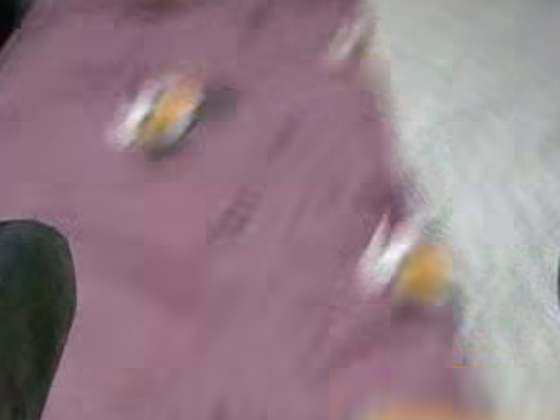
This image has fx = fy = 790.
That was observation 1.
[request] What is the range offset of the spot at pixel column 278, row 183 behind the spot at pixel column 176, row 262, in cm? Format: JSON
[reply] {"answer_cm": 11.8}
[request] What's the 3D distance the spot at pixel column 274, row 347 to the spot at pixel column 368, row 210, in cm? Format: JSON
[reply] {"answer_cm": 20.3}
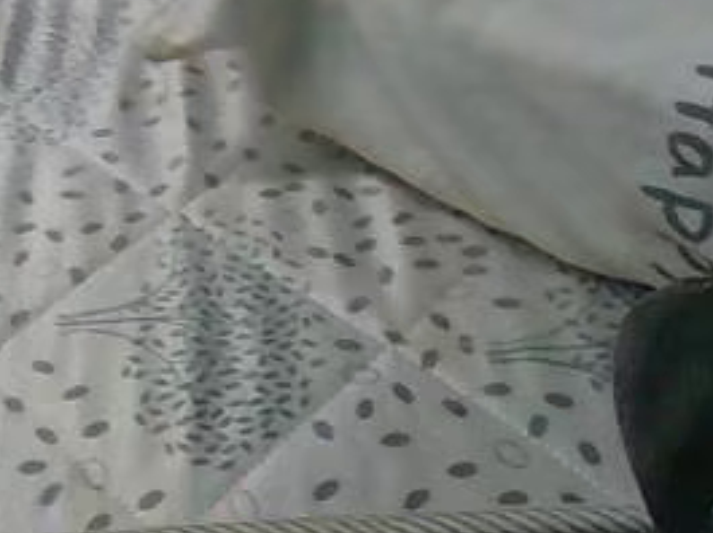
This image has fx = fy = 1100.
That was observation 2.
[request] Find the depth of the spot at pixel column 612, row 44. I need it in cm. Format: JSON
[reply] {"answer_cm": 32.5}
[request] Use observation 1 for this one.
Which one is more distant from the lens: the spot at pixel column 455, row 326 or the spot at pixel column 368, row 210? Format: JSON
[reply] {"answer": "spot at pixel column 368, row 210"}
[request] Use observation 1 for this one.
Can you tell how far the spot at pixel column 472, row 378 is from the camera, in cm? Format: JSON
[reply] {"answer_cm": 52.5}
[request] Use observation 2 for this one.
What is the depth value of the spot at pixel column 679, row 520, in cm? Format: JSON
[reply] {"answer_cm": 9.3}
